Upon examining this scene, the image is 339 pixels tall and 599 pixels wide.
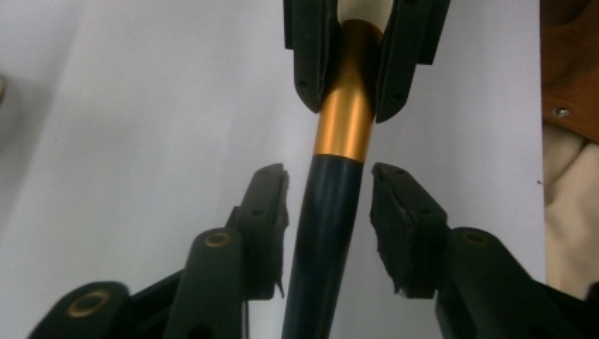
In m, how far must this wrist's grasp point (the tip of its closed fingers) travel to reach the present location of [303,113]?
0.075

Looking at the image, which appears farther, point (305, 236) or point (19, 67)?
point (19, 67)

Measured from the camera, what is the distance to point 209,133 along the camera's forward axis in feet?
0.564

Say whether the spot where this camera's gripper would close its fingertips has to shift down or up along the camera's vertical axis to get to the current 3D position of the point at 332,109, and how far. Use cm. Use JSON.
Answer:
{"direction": "up", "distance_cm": 2.6}

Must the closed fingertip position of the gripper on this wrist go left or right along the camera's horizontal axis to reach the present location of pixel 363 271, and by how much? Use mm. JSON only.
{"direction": "right", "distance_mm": 23}

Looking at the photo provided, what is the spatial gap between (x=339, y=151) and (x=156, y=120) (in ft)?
0.414

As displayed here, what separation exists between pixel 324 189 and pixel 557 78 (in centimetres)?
25.6

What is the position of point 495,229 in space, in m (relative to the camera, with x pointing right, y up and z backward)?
(0.104, -0.032, -0.162)

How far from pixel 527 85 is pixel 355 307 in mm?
166

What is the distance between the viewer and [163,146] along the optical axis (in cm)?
16.9

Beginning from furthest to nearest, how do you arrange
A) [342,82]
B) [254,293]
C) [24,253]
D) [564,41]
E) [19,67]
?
[564,41] → [19,67] → [24,253] → [342,82] → [254,293]

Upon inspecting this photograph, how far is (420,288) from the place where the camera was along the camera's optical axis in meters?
0.071

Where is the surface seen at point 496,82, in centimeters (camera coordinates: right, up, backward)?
(11.9, 5.3, -18.5)

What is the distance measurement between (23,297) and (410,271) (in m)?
0.181

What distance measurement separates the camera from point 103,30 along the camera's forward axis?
0.616 ft

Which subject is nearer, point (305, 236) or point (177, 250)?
point (305, 236)

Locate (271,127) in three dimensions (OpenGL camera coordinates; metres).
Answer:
(-0.016, 0.024, -0.174)

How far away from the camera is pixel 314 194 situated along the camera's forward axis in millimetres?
92

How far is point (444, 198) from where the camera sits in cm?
16.6

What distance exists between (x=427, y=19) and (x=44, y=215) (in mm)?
194

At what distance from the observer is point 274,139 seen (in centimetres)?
17.2

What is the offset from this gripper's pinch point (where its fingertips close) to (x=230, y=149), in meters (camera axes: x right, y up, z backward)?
(-0.048, 0.019, -0.056)

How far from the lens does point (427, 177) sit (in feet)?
0.553

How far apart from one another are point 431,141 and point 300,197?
8.1 cm

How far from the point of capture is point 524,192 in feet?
0.548

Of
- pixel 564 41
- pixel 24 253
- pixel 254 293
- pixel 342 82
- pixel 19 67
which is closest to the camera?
pixel 254 293

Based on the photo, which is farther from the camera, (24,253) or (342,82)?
(24,253)
